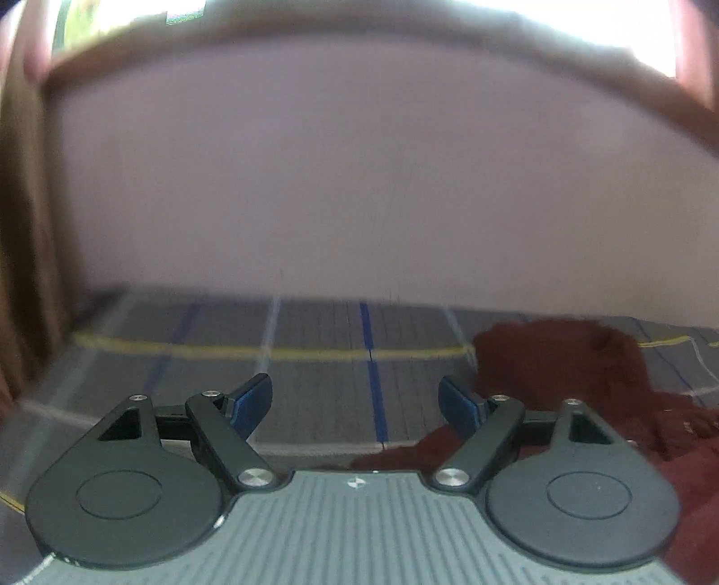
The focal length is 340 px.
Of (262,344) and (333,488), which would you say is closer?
(333,488)

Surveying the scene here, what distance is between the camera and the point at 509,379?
0.800 feet

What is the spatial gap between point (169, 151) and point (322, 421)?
0.37 metres

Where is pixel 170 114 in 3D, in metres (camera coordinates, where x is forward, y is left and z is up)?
(0.325, 0.241, 0.240)

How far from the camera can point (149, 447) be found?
6.5cm

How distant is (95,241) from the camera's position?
0.40 m

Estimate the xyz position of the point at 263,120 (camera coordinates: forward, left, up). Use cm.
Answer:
(33.7, 11.3, 21.3)

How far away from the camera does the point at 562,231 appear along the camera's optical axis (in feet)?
1.26

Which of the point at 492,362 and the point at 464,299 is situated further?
the point at 464,299

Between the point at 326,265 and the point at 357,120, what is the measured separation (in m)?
0.18

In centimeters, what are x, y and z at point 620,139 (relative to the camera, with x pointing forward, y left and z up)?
(31.8, -36.7, 23.0)

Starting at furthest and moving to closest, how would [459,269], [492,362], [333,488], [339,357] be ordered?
1. [459,269]
2. [339,357]
3. [492,362]
4. [333,488]

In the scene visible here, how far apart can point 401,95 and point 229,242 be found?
0.28 meters

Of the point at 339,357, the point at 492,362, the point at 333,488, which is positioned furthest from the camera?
the point at 339,357

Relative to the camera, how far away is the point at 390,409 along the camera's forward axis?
28.2 centimetres

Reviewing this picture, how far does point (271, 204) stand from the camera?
384 millimetres

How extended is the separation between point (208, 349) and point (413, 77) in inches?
15.02

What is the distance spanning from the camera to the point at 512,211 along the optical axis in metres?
0.38

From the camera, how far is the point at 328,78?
31.6 centimetres

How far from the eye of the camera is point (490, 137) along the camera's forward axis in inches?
13.38

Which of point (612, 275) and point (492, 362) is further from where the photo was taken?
point (612, 275)

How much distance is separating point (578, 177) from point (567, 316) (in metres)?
0.21

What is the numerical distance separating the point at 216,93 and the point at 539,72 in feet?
1.31
